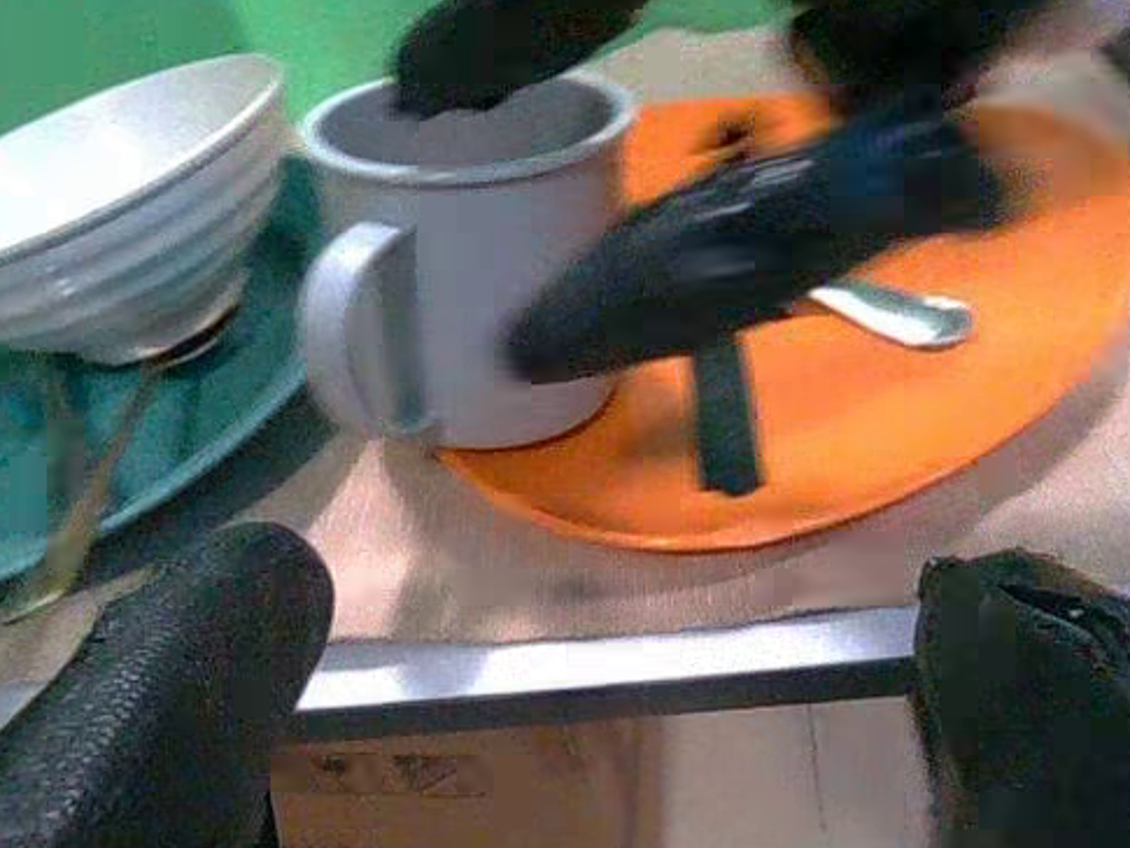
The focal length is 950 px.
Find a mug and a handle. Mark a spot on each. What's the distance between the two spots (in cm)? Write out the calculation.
Mug: pixel (455, 213), depth ≈ 20.2 cm
Handle: pixel (362, 364), depth ≈ 20.9 cm
Offset across the image ≈ 3.8 cm
Depth offset = 20.9 - 20.2 = 0.7 cm
Total distance = √(offset across the image² + depth offset²) = √(3.8² + 0.7²) = 3.9 cm
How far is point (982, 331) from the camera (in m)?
0.27
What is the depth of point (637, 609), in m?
0.23
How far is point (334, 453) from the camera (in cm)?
28.7
